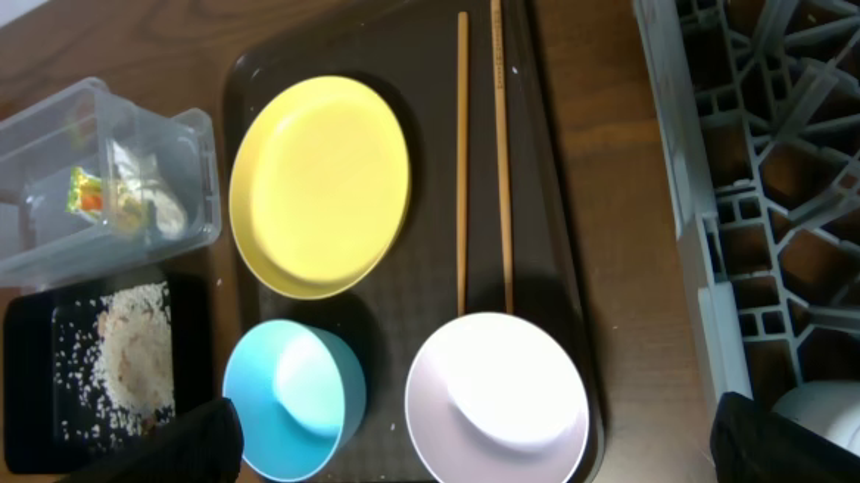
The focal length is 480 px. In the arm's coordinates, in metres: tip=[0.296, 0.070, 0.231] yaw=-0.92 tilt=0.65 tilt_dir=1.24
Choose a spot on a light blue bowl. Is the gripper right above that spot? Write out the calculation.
Light blue bowl: at (292, 382)
Where the gripper would land: (609, 349)
Offset right in the image ≈ -0.264 m
Offset up in the image ≈ -0.039 m
Image right, in the arm's axes = (cos(yaw), sin(yaw)) = (cos(-0.92), sin(-0.92)) = (0.606, -0.796)
Image up, in the arm's axes = (-sin(yaw), cos(yaw)) = (0.796, 0.606)
Move = offset right × image right + offset up × image up = -0.264 × (0.606, -0.796) + (-0.039) × (0.796, 0.606) = (-0.191, 0.187) m
Target = tip + move = (0.296, 0.070) + (-0.191, 0.187) = (0.105, 0.257) m
Distance to move = √((-0.191)² + 0.187²) = 0.267 m
Lined up (within 0.02 m)? 0.267 ≥ 0.02, so no
